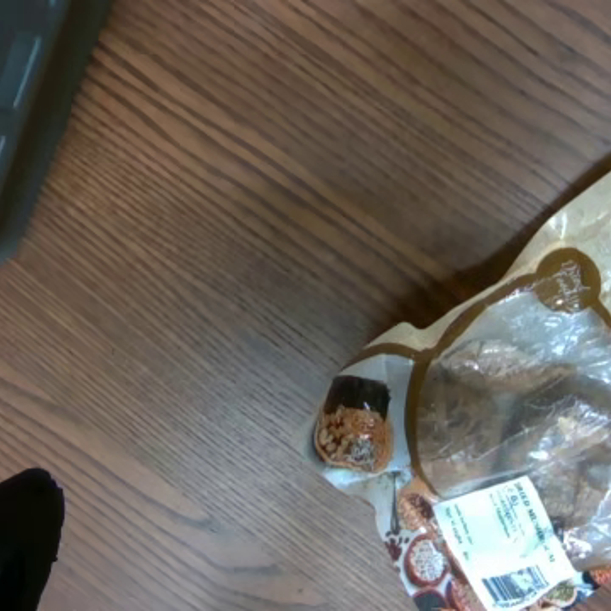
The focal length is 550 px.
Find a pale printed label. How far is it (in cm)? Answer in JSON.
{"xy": [496, 523], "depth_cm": 20.9}
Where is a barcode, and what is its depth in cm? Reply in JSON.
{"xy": [521, 584], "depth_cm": 20.8}
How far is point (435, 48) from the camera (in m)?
0.202
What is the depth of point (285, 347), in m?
0.238
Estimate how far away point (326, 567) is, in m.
0.258
